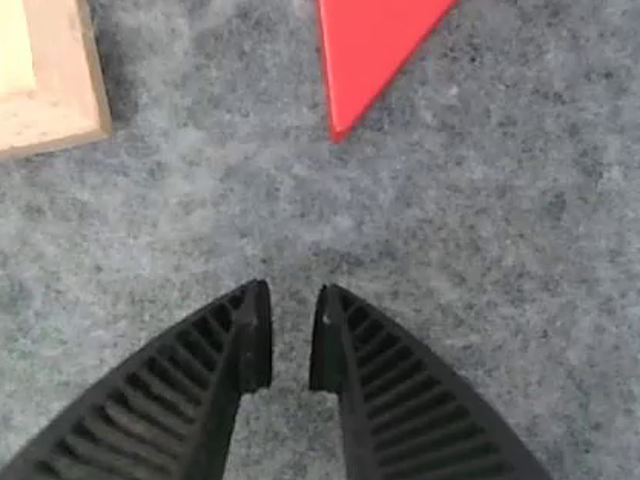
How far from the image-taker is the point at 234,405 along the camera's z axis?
0.113 meters

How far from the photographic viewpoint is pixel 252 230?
0.137 m

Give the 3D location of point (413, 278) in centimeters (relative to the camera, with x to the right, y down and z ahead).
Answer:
(1.9, 0.8, 13.9)

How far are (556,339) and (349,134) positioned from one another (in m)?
0.059

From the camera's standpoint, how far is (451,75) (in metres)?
0.140

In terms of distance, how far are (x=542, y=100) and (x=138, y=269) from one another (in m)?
0.089

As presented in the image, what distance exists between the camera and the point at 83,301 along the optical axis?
5.30 inches

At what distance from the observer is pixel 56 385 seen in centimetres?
13.4

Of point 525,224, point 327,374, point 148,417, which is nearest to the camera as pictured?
point 148,417

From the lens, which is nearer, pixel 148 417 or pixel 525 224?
pixel 148 417

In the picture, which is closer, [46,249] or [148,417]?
[148,417]

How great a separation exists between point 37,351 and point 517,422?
0.309ft

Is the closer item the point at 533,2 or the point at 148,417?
the point at 148,417

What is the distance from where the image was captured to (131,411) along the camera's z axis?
9.5 cm

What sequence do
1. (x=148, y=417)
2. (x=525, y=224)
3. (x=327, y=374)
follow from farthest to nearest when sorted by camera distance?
(x=525, y=224), (x=327, y=374), (x=148, y=417)

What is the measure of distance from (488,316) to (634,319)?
0.099 feet

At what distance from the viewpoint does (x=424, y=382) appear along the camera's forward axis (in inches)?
4.02

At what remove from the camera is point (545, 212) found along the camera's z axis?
0.464ft

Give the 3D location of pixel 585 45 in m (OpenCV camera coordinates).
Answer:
(0.056, -0.041, 0.143)

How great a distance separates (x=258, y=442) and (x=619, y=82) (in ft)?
0.340

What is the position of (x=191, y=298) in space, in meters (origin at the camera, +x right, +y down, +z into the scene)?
(-0.025, 0.011, 0.136)

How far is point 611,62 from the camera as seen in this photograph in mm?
143

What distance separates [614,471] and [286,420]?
6.6cm
